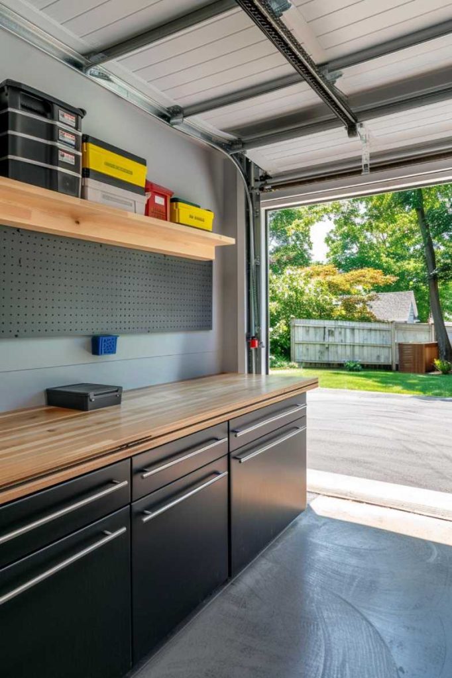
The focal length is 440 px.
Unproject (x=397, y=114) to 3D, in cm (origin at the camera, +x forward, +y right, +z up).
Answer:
(231, 90, 117)

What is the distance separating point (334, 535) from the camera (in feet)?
8.44

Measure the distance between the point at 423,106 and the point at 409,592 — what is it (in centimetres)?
230

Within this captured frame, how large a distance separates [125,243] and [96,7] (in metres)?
0.94

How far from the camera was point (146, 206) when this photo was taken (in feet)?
7.28

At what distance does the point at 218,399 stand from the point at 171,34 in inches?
60.2

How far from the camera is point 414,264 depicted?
2828 millimetres

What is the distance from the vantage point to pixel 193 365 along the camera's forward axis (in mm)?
2934

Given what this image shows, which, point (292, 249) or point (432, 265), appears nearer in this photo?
point (432, 265)

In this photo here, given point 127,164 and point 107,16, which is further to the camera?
point 127,164

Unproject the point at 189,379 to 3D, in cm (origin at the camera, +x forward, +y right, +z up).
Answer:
(289, -24, -26)

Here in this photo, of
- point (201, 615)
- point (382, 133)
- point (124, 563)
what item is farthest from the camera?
point (382, 133)

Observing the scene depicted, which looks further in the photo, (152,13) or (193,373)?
(193,373)

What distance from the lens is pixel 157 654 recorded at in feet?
5.37

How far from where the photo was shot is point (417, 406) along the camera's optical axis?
301 centimetres

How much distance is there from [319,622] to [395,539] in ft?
2.94

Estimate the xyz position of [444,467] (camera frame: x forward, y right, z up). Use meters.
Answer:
(3.05, 1.51, -0.89)

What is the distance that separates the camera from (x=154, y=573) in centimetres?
157

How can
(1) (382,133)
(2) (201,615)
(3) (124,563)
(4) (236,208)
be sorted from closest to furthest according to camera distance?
(3) (124,563), (2) (201,615), (1) (382,133), (4) (236,208)

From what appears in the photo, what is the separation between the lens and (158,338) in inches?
103

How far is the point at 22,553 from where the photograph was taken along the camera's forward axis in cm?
112

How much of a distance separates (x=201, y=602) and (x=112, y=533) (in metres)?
0.79

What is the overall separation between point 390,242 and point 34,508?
8.58ft
